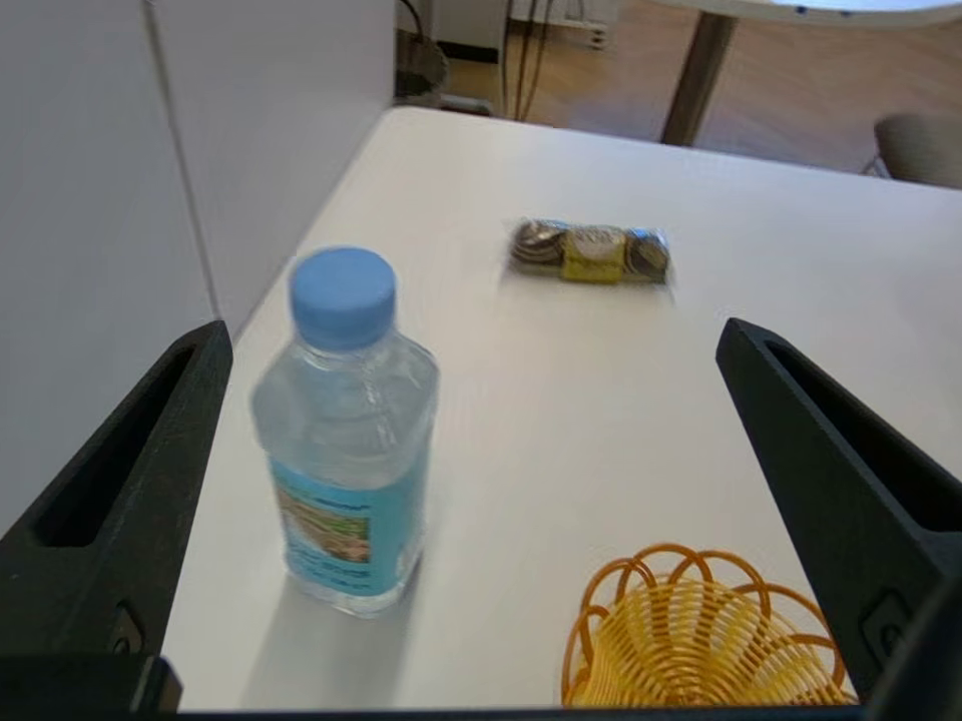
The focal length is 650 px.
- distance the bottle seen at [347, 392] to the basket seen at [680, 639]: 7 inches.
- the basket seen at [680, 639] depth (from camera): 10 inches.
